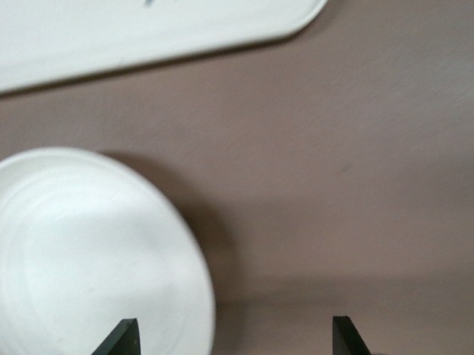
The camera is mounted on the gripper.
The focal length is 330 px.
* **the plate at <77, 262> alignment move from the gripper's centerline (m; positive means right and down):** (-0.115, -0.011)
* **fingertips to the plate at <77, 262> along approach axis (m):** 0.067
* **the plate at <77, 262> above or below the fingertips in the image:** above
